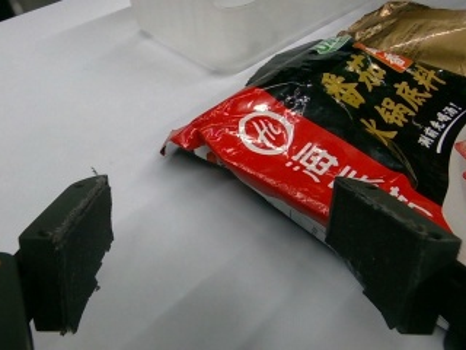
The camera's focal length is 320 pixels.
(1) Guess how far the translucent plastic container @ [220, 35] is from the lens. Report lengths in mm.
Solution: 221 millimetres
